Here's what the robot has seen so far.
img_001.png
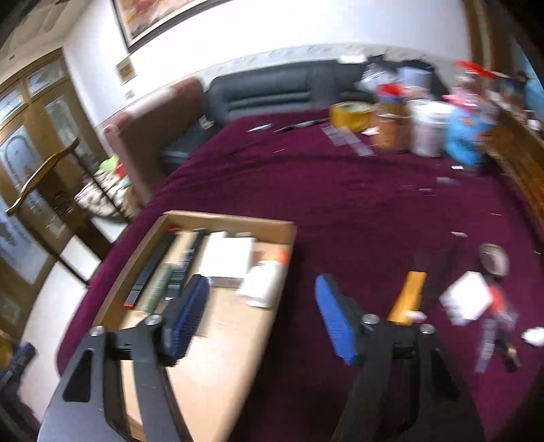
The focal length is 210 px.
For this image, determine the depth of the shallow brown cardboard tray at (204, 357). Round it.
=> 18 cm
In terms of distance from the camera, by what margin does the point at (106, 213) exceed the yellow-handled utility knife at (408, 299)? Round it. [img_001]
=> 145 cm
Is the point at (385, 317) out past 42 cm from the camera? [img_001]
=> no
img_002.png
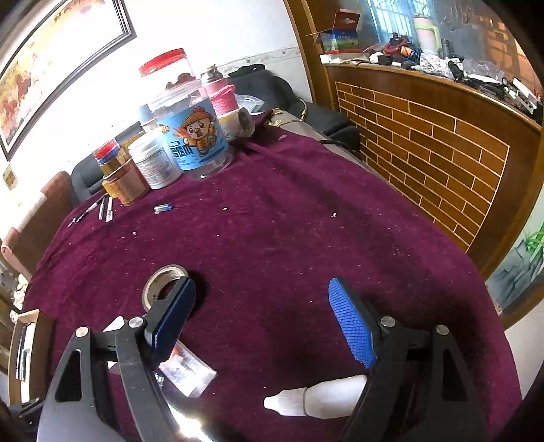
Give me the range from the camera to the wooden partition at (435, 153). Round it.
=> 50 cm
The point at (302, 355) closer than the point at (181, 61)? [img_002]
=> yes
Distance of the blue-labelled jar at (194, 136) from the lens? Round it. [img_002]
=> 29 cm
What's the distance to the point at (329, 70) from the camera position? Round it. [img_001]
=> 103 cm
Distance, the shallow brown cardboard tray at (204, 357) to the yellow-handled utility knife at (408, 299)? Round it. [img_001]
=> 22 cm
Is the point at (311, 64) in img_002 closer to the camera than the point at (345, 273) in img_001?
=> no
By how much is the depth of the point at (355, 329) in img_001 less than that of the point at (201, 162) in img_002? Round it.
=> 26 cm
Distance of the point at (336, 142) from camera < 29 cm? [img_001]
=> no
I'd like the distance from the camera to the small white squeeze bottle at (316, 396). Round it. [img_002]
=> 9 cm
